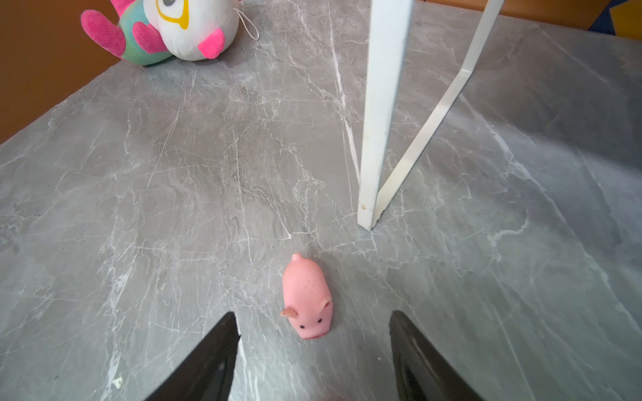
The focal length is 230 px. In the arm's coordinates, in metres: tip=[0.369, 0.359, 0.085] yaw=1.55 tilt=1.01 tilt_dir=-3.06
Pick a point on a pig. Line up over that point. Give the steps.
Pig: at (306, 288)
Going straight down, the gripper lands at: (329, 329)
Gap right in the picture ~ -0.013 m
Gap up in the picture ~ 0.021 m
Picture right, in the arm's axes = (cos(yaw), sin(yaw)) = (cos(1.55), sin(1.55)) = (0.021, 1.000)
Picture up, in the arm's axes = (-sin(yaw), cos(yaw)) = (-1.000, 0.021)
Move = gap right * picture right + gap up * picture up = -0.013 * (0.021, 1.000) + 0.021 * (-1.000, 0.021) = (-0.021, -0.013) m
Target = tip + move = (0.369, 0.359) + (-0.021, -0.013) = (0.348, 0.346) m
Length of the move = sqrt((-0.021)**2 + (-0.013)**2) = 0.025 m
Lined up already (within 0.02 m)? 0.025 >= 0.02, so no
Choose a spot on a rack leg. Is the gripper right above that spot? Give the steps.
Rack leg: at (377, 139)
Going straight down, the gripper lands at: (329, 329)
Gap right in the picture ~ 0.032 m
Gap up in the picture ~ 0.066 m
Picture right, in the arm's axes = (cos(yaw), sin(yaw)) = (cos(1.55), sin(1.55)) = (0.021, 1.000)
Picture up, in the arm's axes = (-sin(yaw), cos(yaw)) = (-1.000, 0.021)
Move = gap right * picture right + gap up * picture up = 0.032 * (0.021, 1.000) + 0.066 * (-1.000, 0.021) = (-0.065, 0.033) m
Target = tip + move = (0.369, 0.359) + (-0.065, 0.033) = (0.304, 0.392) m
Length of the move = sqrt((-0.065)**2 + 0.033**2) = 0.073 m
Lined up (within 0.02 m)? 0.073 >= 0.02, so no
